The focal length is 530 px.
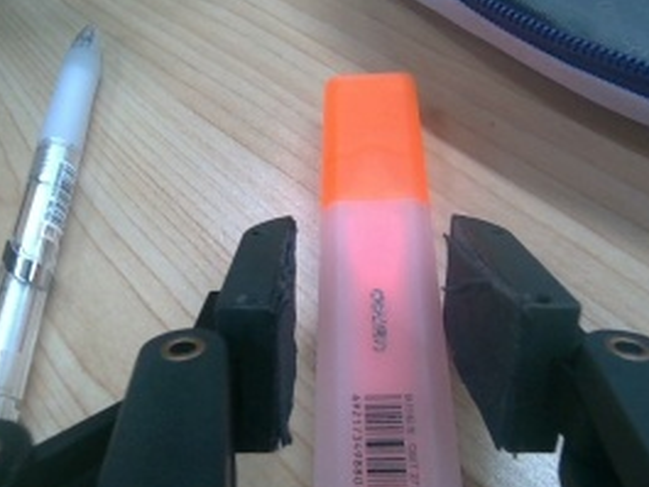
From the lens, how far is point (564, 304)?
0.068 m

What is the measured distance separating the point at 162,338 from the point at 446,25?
141mm

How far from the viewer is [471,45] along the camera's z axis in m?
0.160

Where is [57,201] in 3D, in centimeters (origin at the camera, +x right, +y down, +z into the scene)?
(-6.8, -1.1, 13.5)

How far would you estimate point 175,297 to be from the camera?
0.125 meters

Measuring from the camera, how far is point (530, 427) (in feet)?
0.244

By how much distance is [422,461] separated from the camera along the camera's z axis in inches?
3.47

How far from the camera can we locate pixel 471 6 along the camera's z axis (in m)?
0.122

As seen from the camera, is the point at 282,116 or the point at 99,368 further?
the point at 282,116

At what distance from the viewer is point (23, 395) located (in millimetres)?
114

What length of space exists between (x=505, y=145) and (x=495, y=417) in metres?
0.083

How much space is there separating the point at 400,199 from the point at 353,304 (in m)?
0.026

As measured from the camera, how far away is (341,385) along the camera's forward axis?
0.315 feet

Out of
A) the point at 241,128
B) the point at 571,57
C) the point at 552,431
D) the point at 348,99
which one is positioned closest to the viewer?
the point at 552,431

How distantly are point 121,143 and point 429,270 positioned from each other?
3.89 inches

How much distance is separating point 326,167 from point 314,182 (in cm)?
1.6

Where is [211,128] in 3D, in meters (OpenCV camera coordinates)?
(-0.032, -0.033, 0.153)

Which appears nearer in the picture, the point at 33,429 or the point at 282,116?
the point at 33,429

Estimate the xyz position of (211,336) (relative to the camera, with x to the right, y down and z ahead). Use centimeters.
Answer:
(-1.4, 1.2, 6.7)

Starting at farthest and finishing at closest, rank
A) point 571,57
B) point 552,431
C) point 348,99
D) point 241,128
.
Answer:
point 241,128 > point 348,99 > point 571,57 > point 552,431

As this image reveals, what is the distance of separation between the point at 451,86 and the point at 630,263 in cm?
6.8

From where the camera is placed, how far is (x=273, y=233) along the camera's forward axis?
90 millimetres

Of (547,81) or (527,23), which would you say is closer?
(527,23)
